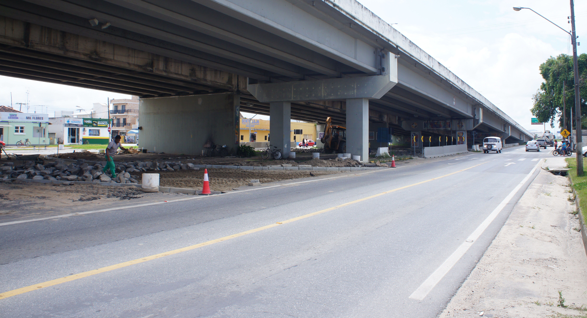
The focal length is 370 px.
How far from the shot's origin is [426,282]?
14.0 ft

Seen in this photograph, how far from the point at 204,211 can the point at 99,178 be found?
6.35 meters

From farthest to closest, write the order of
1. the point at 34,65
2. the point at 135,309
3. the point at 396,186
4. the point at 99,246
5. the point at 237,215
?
1. the point at 34,65
2. the point at 396,186
3. the point at 237,215
4. the point at 99,246
5. the point at 135,309

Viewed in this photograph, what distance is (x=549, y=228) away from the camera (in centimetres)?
730

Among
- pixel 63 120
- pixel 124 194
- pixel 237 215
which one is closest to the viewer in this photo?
pixel 237 215

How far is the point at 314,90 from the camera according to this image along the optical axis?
25656mm

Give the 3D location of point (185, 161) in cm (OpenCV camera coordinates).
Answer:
(-692, 14, 2394)

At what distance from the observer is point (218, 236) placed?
605 centimetres

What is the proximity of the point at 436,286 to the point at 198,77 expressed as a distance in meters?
23.2

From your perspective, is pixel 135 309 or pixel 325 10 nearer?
pixel 135 309

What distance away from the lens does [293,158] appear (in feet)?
90.7

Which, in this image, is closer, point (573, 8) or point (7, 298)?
point (7, 298)

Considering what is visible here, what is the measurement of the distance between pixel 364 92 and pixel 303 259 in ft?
68.9

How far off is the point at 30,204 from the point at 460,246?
9232 mm

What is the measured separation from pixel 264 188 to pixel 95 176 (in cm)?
581

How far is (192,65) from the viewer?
24.3 meters

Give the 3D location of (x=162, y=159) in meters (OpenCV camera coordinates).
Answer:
(-9.34, 0.06, 26.50)

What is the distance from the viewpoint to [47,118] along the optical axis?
53562 mm

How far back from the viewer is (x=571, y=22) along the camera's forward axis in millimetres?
17016

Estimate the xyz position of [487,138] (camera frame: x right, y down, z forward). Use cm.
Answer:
(2363, -249, 4525)

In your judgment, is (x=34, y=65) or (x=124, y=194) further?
(x=34, y=65)

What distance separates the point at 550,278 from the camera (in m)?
4.61

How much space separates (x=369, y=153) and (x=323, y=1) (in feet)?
85.1
